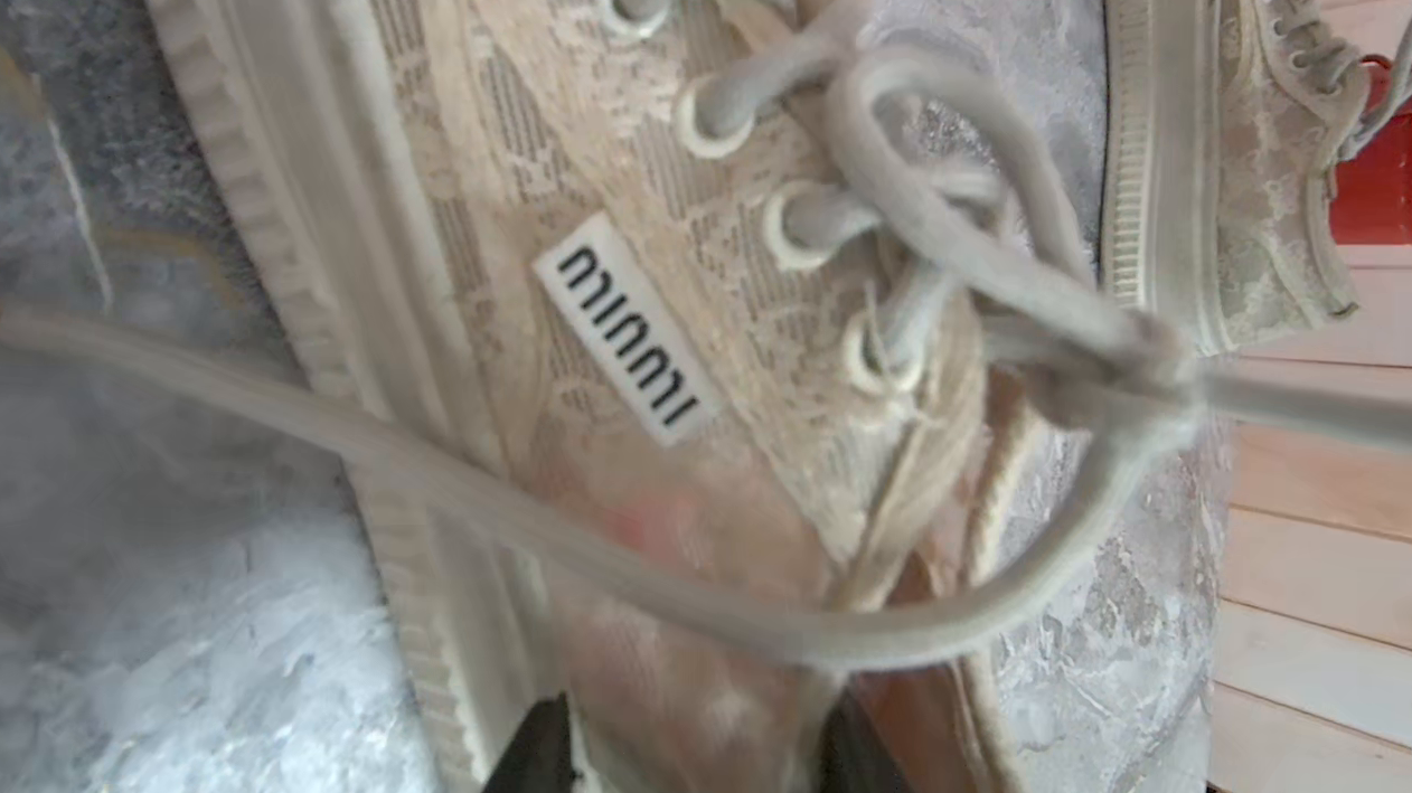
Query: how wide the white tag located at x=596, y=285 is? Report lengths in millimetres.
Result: 10 millimetres.
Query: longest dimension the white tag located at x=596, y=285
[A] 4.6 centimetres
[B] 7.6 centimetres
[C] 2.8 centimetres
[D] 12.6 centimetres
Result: C
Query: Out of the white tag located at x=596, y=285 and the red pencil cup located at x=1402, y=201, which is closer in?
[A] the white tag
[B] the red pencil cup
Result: A
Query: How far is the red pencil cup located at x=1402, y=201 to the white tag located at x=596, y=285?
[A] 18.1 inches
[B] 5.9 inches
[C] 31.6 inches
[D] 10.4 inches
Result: A
